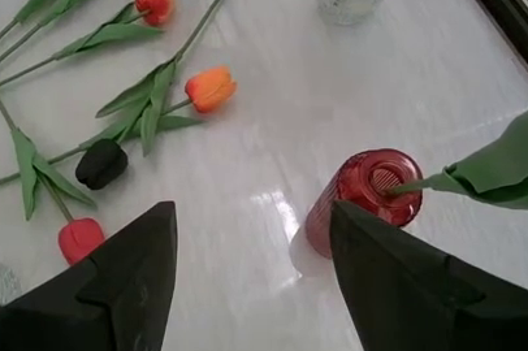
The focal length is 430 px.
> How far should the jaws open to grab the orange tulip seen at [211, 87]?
4.2cm
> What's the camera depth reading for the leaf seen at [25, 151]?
37.2cm
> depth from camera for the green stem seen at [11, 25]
44.3cm
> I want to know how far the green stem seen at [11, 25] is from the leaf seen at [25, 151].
15.8cm
